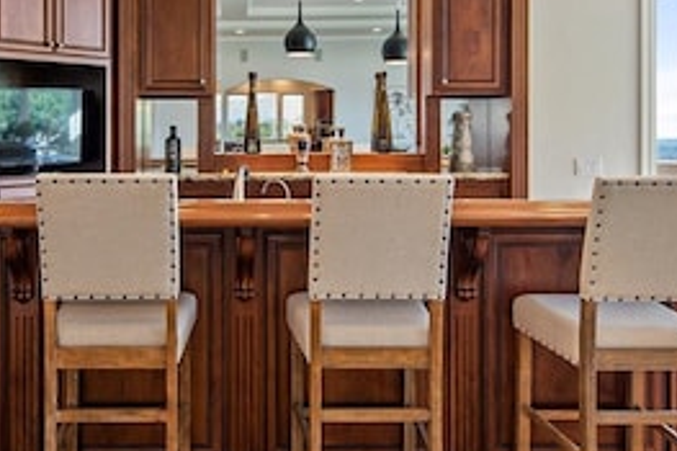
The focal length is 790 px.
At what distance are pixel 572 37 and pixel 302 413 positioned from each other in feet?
10.7

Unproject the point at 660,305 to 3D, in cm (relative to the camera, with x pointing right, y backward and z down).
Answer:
(102, -270, 24)

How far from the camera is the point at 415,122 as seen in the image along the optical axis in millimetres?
4984

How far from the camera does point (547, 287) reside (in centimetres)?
287

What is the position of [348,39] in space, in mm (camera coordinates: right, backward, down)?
(56, -5039, -1212)

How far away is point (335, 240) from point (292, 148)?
292cm

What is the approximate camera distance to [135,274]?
218 centimetres

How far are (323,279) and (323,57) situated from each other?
121 inches

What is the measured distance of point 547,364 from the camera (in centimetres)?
289

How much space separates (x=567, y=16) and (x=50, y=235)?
3728 mm

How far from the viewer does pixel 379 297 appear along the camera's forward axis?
7.58 feet

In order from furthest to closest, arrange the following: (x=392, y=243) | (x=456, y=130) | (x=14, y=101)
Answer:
1. (x=456, y=130)
2. (x=14, y=101)
3. (x=392, y=243)

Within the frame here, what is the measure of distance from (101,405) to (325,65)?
2948 millimetres

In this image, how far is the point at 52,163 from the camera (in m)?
4.34

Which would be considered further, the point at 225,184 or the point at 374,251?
the point at 225,184

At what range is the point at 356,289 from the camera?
2.27 m

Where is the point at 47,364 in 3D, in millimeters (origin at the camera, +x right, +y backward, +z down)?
(-815, -2191, 380)

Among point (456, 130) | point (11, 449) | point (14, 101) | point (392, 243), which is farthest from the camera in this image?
point (456, 130)

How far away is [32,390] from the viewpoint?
8.87 feet

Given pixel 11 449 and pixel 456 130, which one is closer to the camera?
pixel 11 449

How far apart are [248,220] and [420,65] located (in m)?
2.69

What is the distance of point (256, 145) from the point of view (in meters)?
5.03

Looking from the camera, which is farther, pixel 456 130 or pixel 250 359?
pixel 456 130
